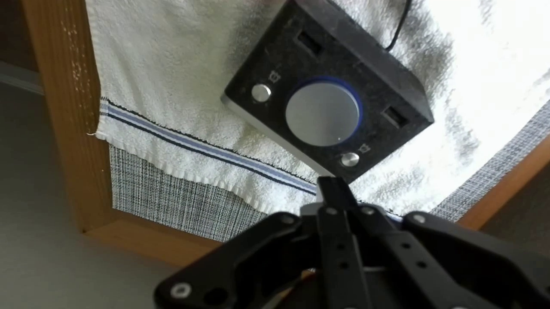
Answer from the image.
The dial is roughly 3.9 cm across.
From the viewpoint of this photo, the dial is 16.6 cm away.
In the real scene, the towel at (180, 77) and the clock at (328, 90) are separated by 13.4 cm, point to point.
Seen from the camera, the clock lies at a depth of 15.8 cm.
As far as I can tell, the towel is 24.2 cm from the camera.
